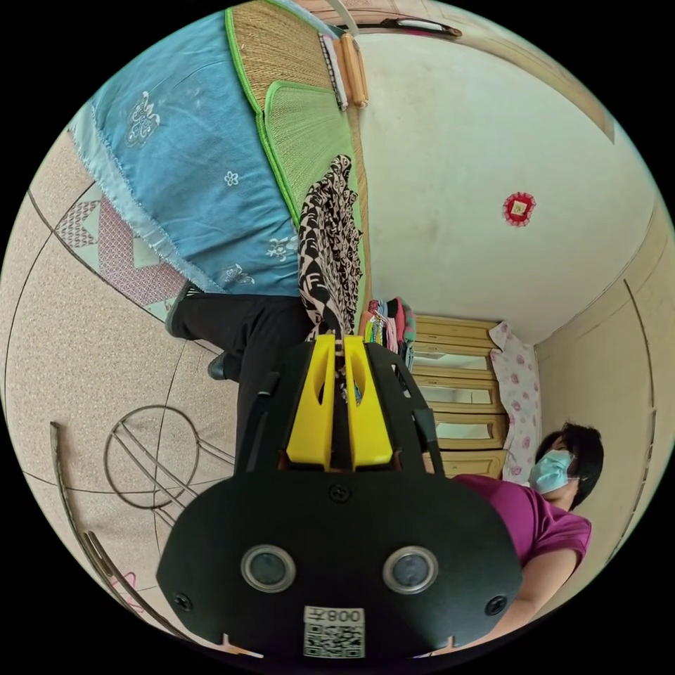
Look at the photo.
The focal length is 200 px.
The spot at column 437, row 331 is how far from the camera? Reply in plain English. I'd estimate 2.34 m.
Would you say the spot at column 427, row 297 sits under 1 m away from the camera? Reply YES or NO. NO
Estimate depth: the spot at column 444, row 323. Reply in plain English. Roughly 2.37 m.
What's the camera's distance to the spot at column 458, row 201? Reply in plain English. Around 1.06 m.
How far does the camera sit from the spot at column 394, row 188? Reply in plain English. 1.12 m, roughly.
What is the distance between the camera and the spot at column 418, row 304? Reply in plain English. It's roughly 2.34 m from the lens.
Distance of the spot at column 484, row 352 from camera < 1 m? Reply YES or NO. NO
Now find how far the spot at column 458, row 201 is from the spot at column 418, row 304. Reply in plain English. 1.40 m
